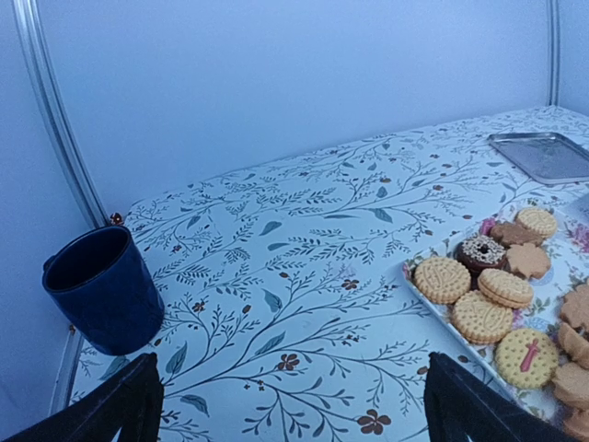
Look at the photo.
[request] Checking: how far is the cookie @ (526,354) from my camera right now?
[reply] 15.5 cm.
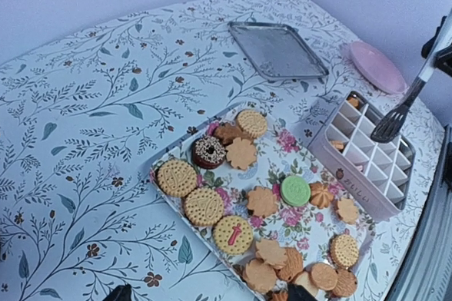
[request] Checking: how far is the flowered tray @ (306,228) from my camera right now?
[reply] 33.2 cm.
